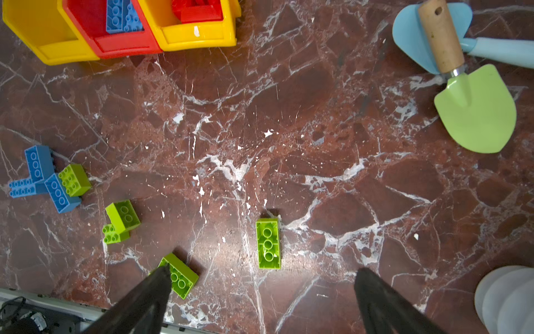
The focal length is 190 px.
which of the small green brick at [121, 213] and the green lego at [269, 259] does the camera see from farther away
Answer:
The small green brick
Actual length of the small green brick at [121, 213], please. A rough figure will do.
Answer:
About 51 millimetres
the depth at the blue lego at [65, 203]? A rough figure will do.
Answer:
About 350 millimetres
